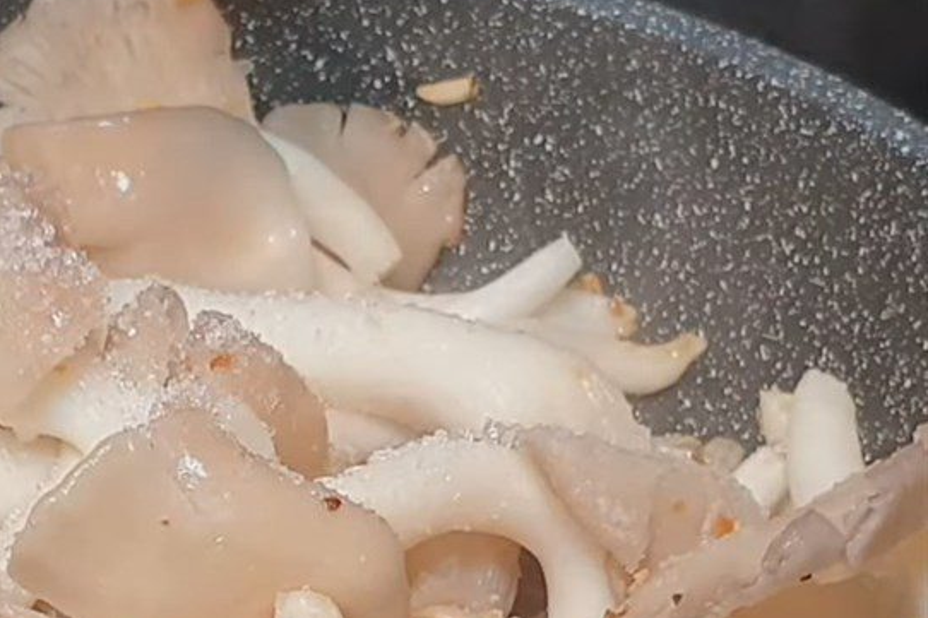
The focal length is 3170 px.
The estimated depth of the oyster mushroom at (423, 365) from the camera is 19.6in.
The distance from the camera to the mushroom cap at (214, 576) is 16.8in.
